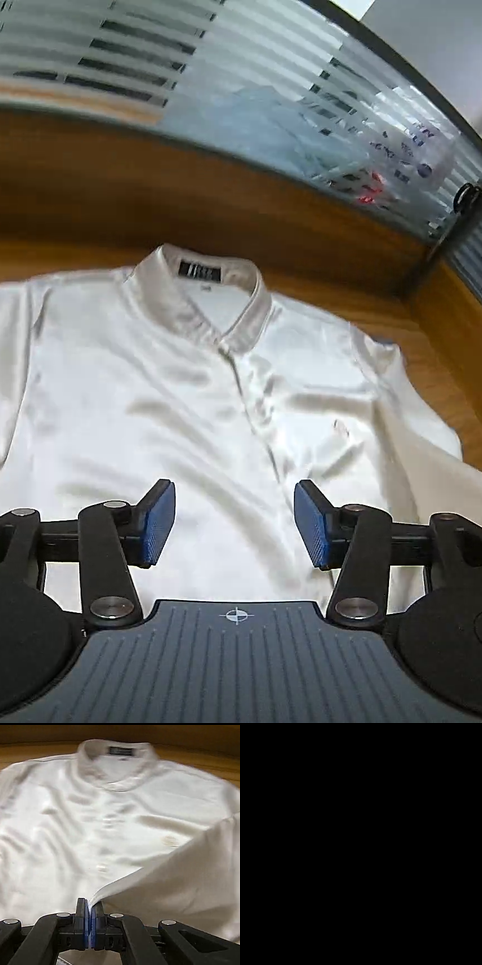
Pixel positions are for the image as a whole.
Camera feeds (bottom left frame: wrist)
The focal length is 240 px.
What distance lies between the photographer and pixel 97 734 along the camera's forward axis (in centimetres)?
50.9

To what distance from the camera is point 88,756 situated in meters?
0.479

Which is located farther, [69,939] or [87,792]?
[87,792]

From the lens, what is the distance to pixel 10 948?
0.231ft

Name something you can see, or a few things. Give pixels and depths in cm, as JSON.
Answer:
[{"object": "shirt", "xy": [63, 823], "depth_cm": 41.8}]

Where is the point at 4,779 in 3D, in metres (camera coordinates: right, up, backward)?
(-0.243, 0.142, -0.462)

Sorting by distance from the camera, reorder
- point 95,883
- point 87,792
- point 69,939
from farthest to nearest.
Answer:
point 87,792 → point 95,883 → point 69,939

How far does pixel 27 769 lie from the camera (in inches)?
18.77

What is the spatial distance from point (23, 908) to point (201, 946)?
316 millimetres

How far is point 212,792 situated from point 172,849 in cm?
16.4

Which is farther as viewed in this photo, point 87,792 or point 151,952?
point 87,792

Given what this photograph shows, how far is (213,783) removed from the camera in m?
0.465

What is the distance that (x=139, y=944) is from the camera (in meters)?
0.074

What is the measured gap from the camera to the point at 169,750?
0.523 m

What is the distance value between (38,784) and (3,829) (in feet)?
0.402

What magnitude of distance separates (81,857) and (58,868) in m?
0.040

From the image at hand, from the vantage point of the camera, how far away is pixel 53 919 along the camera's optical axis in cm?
9.3

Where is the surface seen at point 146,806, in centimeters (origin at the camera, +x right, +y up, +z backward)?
(4.8, 6.9, -43.3)
